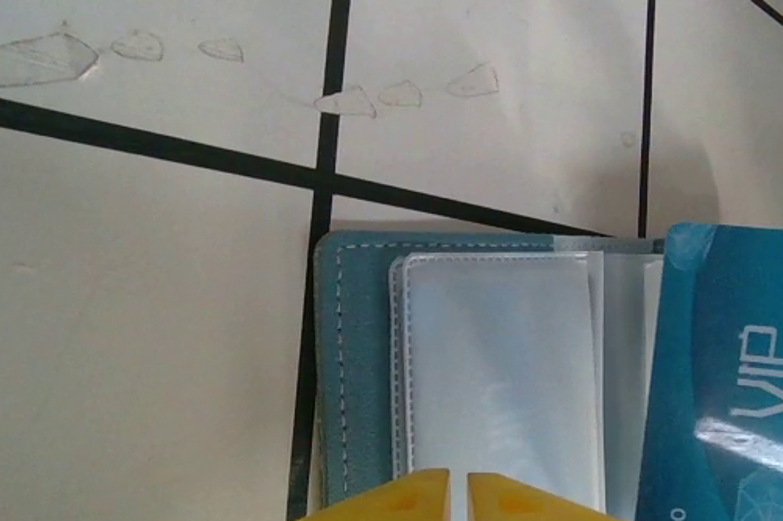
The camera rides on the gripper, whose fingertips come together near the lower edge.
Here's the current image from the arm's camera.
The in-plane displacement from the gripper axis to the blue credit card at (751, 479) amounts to 65 mm right and 28 mm down.
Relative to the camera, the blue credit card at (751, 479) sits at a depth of 135 mm.
